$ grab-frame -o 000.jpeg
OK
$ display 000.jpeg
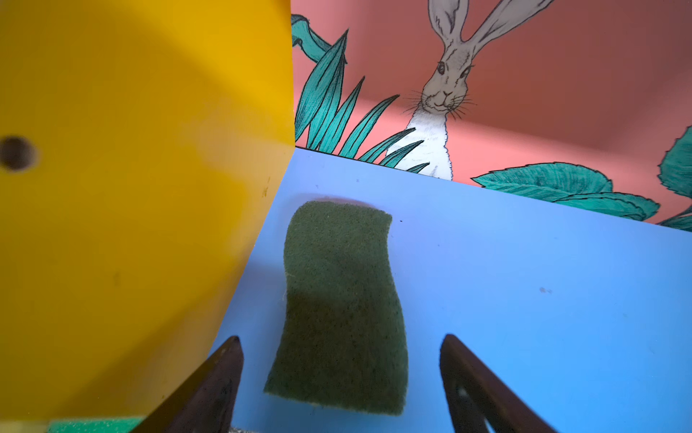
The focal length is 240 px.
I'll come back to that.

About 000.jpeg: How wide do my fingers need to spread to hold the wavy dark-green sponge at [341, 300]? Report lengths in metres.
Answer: 0.068
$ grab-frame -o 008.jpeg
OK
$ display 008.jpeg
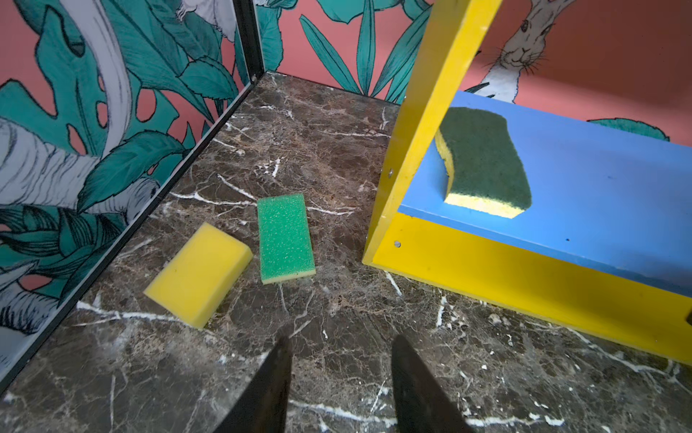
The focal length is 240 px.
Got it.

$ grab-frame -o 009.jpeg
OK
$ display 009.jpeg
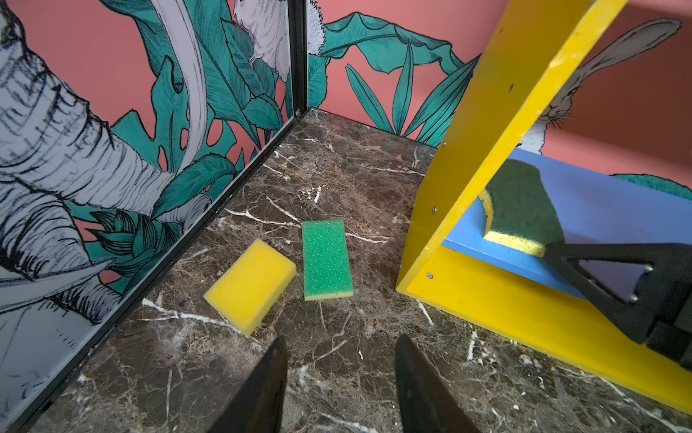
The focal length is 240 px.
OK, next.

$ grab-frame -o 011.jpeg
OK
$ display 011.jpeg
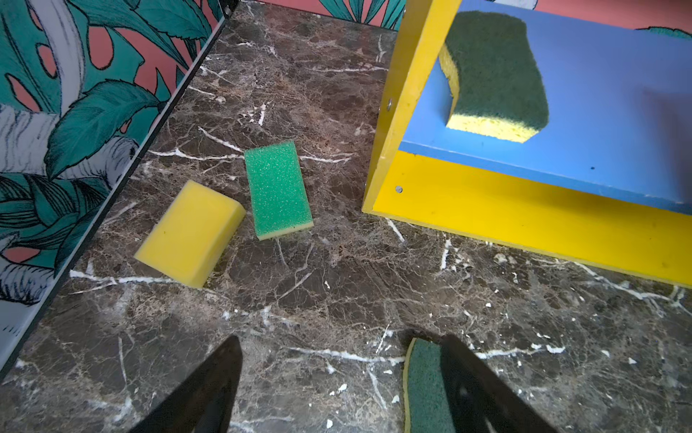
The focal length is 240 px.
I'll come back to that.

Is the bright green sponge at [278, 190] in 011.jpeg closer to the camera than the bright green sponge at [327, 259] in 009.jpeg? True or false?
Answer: true
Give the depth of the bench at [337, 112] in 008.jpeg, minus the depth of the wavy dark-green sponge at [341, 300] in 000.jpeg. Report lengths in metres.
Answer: 0.371
